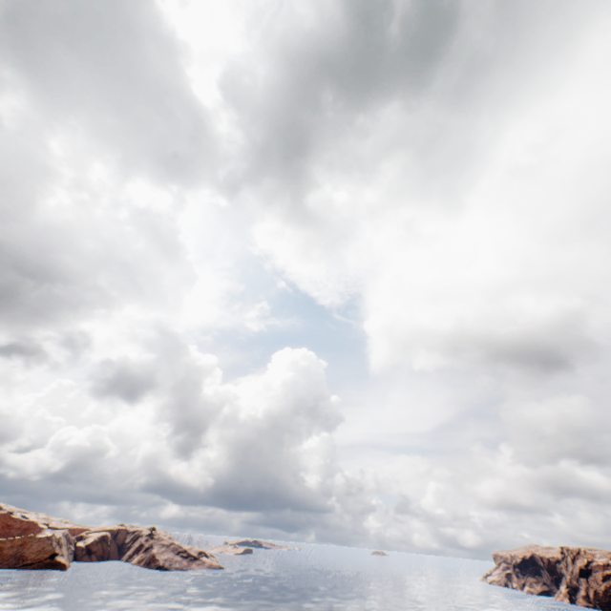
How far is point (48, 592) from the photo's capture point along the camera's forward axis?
61.8 meters

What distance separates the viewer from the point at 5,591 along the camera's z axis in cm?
5988

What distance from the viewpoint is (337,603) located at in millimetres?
73188

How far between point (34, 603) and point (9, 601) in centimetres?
440

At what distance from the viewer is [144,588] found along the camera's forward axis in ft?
237

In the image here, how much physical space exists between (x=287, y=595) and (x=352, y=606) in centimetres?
1707

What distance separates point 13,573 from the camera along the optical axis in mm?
76562

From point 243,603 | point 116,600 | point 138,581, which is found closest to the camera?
point 116,600

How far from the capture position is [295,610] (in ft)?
210

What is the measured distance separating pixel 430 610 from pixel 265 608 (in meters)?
41.6

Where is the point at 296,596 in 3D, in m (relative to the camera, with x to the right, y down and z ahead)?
(-2.31, 73.92, 77.69)

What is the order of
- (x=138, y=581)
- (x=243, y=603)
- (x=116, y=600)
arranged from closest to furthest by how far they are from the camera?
(x=116, y=600), (x=243, y=603), (x=138, y=581)

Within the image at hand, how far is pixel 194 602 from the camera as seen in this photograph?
63.2 meters

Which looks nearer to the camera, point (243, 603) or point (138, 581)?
point (243, 603)

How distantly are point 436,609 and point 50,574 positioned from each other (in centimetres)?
9888

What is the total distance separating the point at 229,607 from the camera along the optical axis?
61688mm

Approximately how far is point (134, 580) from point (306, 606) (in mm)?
46648

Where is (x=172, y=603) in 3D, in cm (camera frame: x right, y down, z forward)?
(-2663, 5966, 6109)

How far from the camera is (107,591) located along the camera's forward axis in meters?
66.4

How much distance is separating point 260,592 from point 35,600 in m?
48.3

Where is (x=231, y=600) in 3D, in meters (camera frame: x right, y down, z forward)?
(-16.33, 65.22, 67.44)

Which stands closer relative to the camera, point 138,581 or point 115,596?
point 115,596
